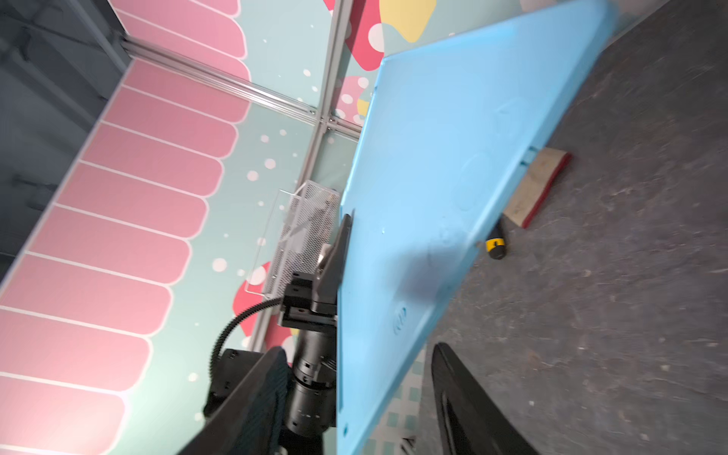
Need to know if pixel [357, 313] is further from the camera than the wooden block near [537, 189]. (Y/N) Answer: N
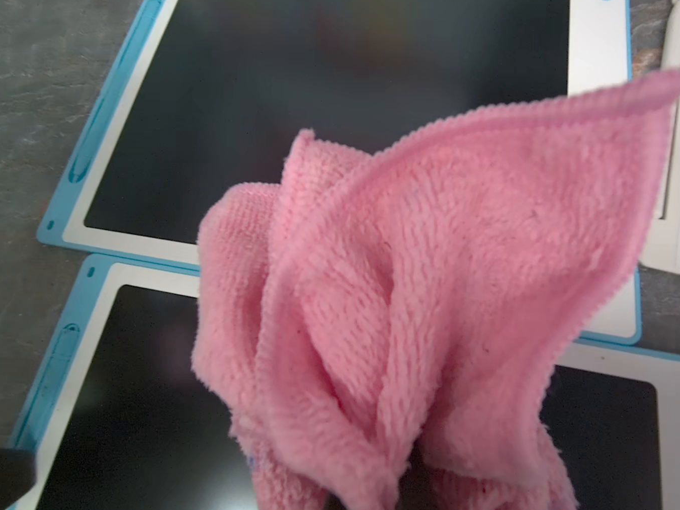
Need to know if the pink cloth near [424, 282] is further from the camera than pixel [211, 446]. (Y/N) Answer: N
